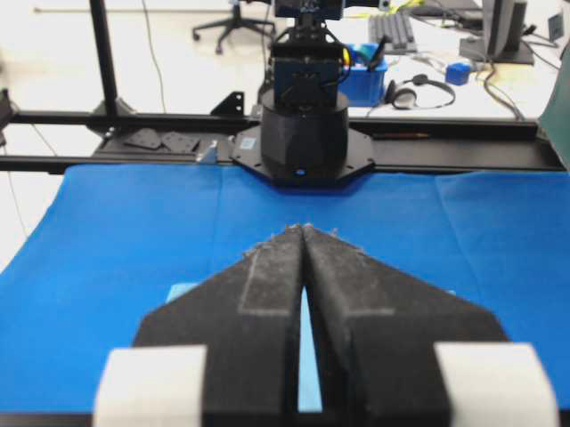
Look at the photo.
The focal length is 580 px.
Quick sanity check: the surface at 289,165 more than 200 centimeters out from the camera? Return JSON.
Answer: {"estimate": false}
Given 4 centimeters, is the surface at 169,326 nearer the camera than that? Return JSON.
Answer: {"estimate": false}
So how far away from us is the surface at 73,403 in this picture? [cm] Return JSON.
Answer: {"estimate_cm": 46.0}
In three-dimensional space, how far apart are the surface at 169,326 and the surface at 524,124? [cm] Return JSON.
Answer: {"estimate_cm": 92.8}
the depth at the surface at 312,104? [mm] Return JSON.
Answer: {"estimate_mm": 707}
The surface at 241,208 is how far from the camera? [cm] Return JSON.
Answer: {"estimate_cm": 72.1}
